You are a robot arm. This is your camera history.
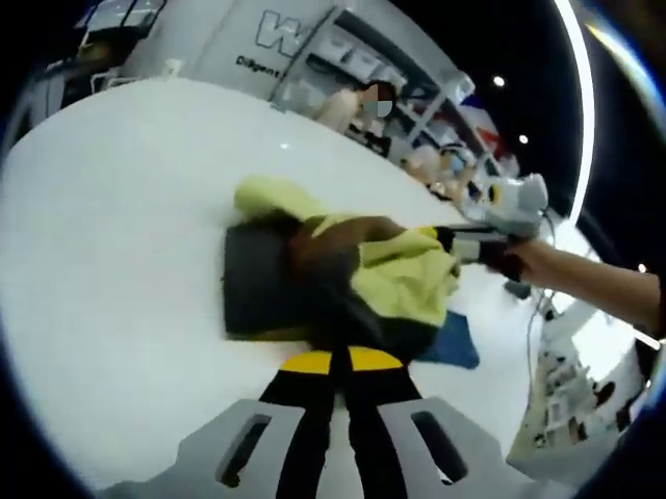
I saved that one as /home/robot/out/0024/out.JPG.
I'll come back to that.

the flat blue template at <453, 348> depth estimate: 19 cm.
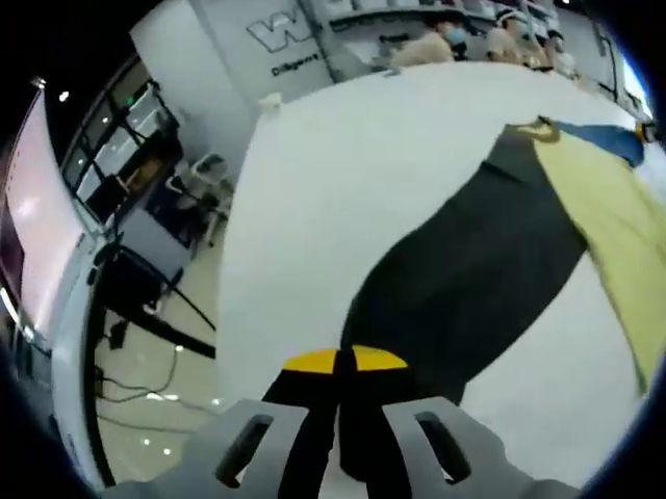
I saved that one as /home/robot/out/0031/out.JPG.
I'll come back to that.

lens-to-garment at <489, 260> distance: 14 cm.
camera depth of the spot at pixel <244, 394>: 14 cm.
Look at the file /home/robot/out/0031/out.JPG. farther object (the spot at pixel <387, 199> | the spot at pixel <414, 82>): The spot at pixel <414, 82>.
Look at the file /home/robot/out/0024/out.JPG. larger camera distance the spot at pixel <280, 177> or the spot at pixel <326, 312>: The spot at pixel <280, 177>.
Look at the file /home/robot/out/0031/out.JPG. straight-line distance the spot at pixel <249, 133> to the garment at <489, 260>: 243 cm.
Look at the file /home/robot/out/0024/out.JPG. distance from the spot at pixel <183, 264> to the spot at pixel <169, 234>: 3 cm.
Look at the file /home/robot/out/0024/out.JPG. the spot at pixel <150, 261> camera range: 11 cm.
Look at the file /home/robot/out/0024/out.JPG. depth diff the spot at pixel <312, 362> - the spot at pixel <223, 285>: -3 cm.
